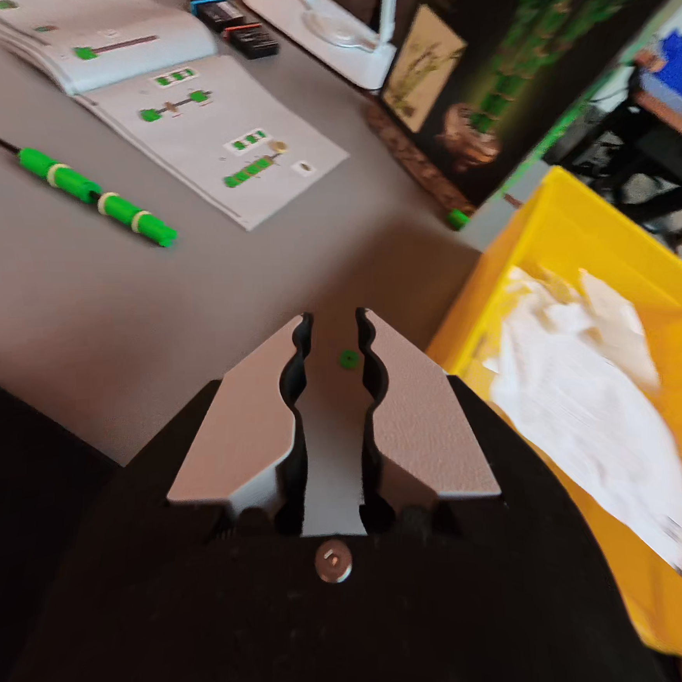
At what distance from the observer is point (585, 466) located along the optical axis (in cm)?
18.5

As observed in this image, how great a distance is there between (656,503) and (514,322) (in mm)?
133

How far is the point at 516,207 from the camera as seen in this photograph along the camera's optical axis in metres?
0.443

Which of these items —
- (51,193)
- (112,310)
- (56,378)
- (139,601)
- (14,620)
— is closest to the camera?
(139,601)

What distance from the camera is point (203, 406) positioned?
85 mm

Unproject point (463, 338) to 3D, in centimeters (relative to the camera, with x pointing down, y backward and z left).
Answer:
(-0.1, -17.6, -6.9)

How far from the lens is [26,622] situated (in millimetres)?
128

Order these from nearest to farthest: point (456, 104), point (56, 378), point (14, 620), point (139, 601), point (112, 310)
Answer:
point (139, 601) < point (14, 620) < point (56, 378) < point (112, 310) < point (456, 104)

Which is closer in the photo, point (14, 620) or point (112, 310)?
point (14, 620)

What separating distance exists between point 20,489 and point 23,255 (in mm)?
153

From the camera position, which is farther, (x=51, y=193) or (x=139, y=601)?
(x=51, y=193)

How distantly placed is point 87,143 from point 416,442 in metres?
0.348

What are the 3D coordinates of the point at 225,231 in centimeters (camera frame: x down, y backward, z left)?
(-9.4, -26.7, 9.9)

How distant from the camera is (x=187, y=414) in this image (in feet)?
0.269

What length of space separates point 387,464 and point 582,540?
1.44 inches

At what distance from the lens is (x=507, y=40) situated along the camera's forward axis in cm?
27.4

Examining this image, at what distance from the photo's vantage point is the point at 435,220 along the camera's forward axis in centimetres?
37.0

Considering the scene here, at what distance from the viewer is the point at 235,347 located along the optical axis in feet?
0.746

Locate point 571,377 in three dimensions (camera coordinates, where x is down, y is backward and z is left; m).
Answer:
(0.025, -0.214, -0.157)

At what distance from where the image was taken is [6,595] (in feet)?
0.423

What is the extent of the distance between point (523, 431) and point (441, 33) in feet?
1.217

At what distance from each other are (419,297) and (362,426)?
144mm

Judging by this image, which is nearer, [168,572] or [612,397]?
[168,572]
